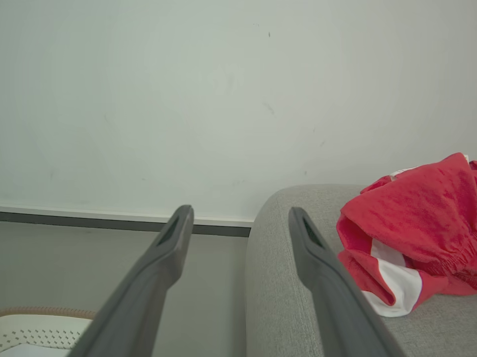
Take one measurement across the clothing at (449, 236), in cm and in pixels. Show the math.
Actual size: about 13.4 cm
Edges: (439, 161), (458, 294)
Apparent size = sqrt((458 - 439)^2 + (294 - 161)^2) = 134 px
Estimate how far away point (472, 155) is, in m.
0.681
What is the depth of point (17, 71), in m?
0.580
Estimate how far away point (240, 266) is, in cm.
72.3
